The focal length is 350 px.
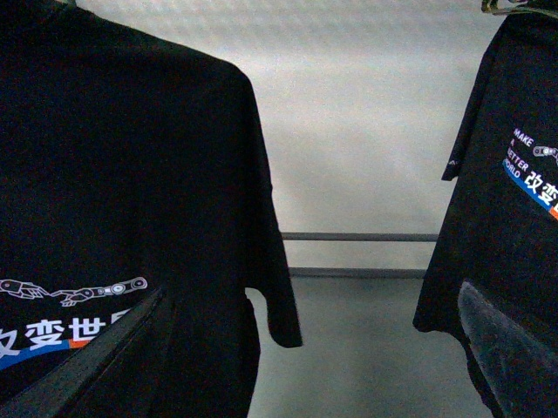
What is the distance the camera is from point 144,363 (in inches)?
3.29

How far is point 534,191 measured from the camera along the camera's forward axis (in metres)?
0.564

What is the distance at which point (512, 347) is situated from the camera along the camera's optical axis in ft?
0.262

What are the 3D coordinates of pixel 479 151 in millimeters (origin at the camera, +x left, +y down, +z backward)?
(-384, -119, -660)

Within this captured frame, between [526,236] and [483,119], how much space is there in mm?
223

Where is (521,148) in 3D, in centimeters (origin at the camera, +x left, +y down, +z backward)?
(-41.0, -11.0, -58.2)

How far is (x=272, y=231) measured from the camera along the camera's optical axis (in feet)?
1.175

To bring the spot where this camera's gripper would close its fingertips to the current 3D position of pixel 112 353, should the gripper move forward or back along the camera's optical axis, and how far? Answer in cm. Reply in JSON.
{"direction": "back", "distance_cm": 2.7}

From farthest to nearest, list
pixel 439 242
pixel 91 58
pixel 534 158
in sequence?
pixel 439 242, pixel 534 158, pixel 91 58

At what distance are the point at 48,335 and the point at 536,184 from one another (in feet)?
2.284

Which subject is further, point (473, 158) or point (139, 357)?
point (473, 158)

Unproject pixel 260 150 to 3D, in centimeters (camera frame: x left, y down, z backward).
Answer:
(1.8, -5.8, -31.8)

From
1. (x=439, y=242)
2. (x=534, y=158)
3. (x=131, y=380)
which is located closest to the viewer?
(x=131, y=380)

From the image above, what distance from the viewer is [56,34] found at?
0.242m

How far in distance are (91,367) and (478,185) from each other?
2.478 ft

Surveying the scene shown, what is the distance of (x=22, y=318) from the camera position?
0.321 meters

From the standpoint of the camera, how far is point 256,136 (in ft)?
1.024

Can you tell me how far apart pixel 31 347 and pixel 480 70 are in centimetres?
76.2

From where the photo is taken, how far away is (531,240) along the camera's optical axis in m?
0.590

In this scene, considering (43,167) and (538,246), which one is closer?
(43,167)

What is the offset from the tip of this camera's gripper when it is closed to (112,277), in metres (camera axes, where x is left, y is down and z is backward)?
(0.166, 0.038, -0.226)

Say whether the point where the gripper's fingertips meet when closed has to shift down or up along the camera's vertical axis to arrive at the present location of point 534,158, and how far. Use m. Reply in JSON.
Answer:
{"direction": "up", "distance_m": 0.111}

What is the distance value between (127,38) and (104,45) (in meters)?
0.019

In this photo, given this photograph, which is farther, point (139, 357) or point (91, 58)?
point (91, 58)

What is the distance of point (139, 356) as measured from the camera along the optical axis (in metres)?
0.081

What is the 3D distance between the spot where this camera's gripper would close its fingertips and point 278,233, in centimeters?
26.6

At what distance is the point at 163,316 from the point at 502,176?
27.84 inches
